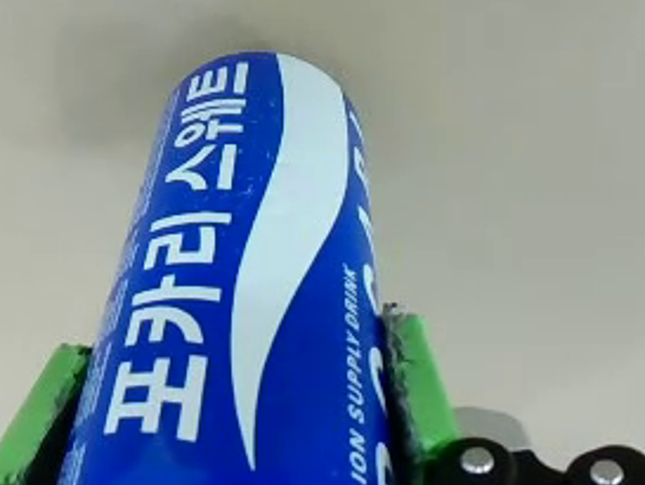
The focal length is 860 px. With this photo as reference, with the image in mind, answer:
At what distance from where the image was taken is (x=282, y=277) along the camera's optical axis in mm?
129

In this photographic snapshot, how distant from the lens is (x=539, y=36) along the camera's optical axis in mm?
216

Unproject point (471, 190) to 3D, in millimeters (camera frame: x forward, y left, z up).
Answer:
(245, -43, 15)

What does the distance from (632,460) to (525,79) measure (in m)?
0.14

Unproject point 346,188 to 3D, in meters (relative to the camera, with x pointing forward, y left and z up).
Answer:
(0.158, -0.004, 0.010)

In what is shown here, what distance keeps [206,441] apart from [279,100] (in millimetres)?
87

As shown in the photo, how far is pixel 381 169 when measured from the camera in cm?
24.0

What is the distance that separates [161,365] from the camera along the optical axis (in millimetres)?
113

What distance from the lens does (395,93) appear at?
225 millimetres

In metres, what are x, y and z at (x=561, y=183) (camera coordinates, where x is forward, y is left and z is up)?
(0.244, -0.070, 0.016)

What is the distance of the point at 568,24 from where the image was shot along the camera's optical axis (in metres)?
0.21

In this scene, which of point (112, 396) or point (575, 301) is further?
point (575, 301)

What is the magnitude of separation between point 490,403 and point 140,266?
7.72 inches

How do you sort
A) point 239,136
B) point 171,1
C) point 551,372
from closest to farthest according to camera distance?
point 239,136, point 171,1, point 551,372

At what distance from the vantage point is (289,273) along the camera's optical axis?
0.13 m

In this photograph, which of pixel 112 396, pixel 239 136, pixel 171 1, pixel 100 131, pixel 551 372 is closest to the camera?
pixel 112 396

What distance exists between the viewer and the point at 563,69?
222 mm

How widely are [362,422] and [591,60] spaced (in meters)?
0.14

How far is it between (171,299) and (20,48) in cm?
12.2

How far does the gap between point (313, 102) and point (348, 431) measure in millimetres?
85

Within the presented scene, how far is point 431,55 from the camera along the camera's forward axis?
0.22m

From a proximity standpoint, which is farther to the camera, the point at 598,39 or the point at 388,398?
the point at 598,39
